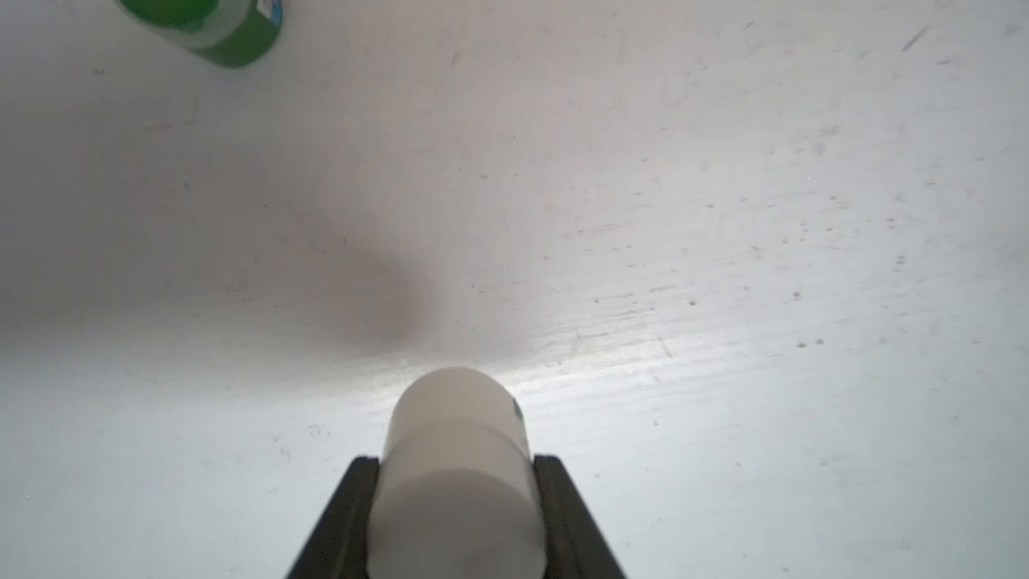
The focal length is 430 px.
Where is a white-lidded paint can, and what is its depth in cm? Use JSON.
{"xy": [456, 521], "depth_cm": 7.1}
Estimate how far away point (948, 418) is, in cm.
15.7
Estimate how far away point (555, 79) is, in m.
0.142
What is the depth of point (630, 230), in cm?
14.8
